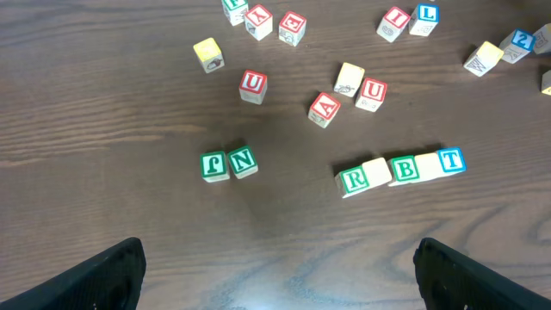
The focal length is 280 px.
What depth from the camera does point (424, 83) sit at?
407 mm

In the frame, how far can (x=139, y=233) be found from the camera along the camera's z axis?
13.52 inches

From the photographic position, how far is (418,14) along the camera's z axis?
0.40 meters

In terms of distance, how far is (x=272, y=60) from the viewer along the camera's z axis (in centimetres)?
41.4

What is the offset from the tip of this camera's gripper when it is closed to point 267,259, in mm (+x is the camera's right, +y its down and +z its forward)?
(-11, 92, 243)

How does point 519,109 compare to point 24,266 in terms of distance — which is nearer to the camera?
point 24,266

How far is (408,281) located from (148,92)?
0.42m

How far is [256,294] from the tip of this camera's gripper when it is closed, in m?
0.27

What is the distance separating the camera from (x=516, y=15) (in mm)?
444

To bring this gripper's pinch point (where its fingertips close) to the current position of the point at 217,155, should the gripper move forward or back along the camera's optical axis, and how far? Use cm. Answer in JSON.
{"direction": "forward", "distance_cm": 24.6}

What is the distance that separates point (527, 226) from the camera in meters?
0.35

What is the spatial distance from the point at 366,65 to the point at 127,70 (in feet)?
1.15

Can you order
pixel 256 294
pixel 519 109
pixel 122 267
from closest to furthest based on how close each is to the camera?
pixel 122 267
pixel 256 294
pixel 519 109

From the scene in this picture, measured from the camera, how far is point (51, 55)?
0.41 metres

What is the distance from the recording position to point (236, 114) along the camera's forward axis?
15.34 inches

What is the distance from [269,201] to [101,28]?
0.37m

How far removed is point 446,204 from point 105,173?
1.461 feet

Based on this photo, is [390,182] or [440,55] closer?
[390,182]

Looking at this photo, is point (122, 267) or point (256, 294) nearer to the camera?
point (122, 267)

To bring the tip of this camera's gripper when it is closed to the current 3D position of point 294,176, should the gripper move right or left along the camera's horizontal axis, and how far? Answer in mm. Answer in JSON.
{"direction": "right", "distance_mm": 24}

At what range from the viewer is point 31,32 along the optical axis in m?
0.42

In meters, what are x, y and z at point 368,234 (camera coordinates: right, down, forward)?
(0.113, 0.099, 0.348)

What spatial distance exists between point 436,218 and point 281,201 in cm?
20.0

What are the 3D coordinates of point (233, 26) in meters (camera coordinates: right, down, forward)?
(-0.067, -0.199, 0.430)

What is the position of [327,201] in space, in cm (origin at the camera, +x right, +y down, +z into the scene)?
(6.4, 5.9, 35.8)

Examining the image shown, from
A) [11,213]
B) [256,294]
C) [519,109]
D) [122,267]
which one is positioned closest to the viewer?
[122,267]

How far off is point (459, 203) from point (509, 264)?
0.292 ft
